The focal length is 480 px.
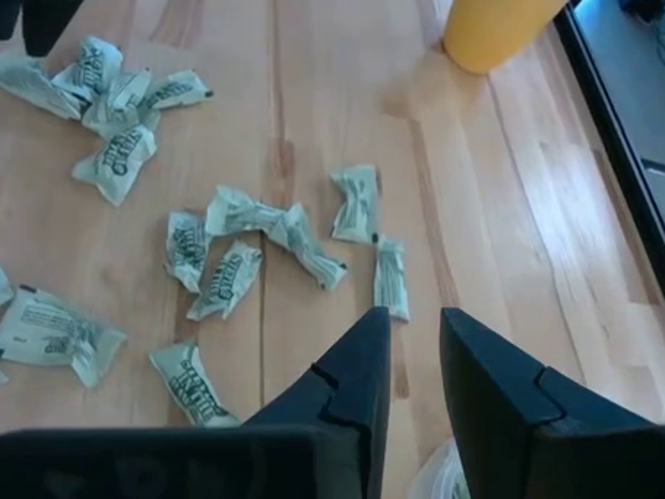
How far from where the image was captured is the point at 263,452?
0.035 meters

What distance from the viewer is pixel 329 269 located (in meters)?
0.285

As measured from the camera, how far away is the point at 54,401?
22.1 centimetres

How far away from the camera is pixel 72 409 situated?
0.221m

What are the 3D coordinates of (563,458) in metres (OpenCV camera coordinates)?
(0.027, 0.024, 0.053)

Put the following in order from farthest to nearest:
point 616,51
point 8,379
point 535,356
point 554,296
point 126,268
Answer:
point 616,51 → point 554,296 → point 535,356 → point 126,268 → point 8,379

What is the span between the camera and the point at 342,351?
80mm

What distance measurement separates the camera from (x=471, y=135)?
1.339 ft

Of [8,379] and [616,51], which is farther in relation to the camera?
[616,51]

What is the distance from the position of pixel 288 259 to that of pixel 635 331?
289 millimetres

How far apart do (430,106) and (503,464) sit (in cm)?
37.6

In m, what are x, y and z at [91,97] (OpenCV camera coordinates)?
(-0.137, -0.087, 0.286)

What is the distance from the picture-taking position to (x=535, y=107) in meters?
0.466

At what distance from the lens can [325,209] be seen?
12.50 inches

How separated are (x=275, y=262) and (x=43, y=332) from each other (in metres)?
0.118

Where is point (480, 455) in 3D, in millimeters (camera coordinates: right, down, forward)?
(25, 35, 79)

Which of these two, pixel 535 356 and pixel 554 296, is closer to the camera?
pixel 535 356

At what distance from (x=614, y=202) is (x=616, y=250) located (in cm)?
6.1

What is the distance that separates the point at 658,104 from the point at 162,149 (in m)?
3.000

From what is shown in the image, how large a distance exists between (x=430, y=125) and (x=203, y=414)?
284mm

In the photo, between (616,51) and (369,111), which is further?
(616,51)

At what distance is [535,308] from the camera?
341 mm

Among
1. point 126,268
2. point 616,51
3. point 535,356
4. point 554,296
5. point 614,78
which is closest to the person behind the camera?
point 126,268
